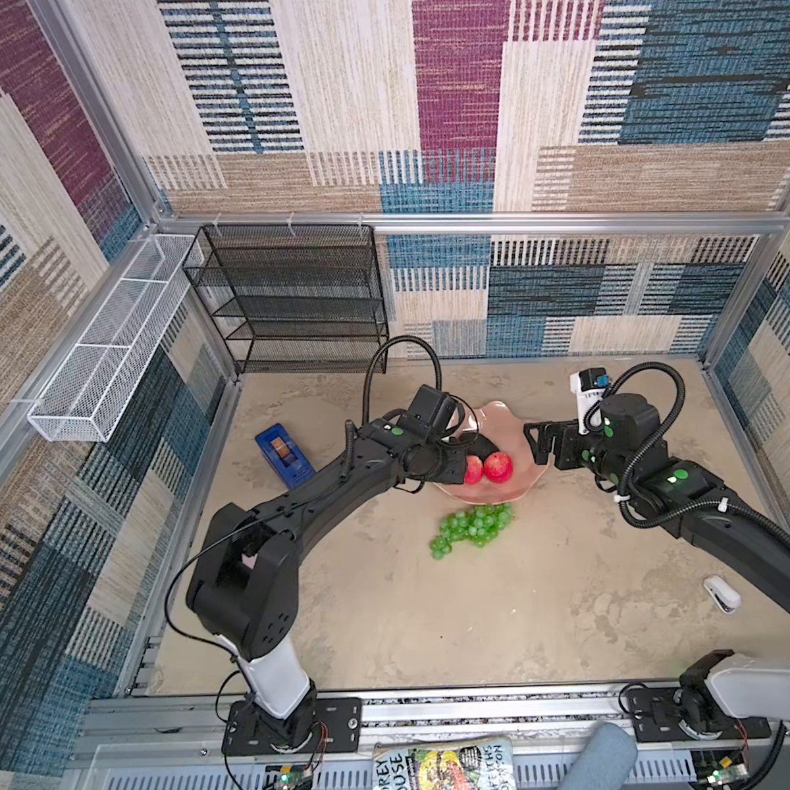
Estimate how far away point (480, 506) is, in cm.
92.2
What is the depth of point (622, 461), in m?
0.642
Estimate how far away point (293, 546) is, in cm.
46.3
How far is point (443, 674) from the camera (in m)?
0.798
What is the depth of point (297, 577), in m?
0.484
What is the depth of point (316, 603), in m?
0.869
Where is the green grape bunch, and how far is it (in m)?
(477, 525), 0.900 m
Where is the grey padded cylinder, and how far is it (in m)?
(607, 757), 0.696 m
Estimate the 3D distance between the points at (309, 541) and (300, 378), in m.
0.769
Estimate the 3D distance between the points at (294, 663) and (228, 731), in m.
0.260
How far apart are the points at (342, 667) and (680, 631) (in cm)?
56.2
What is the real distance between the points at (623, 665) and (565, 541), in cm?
22.1
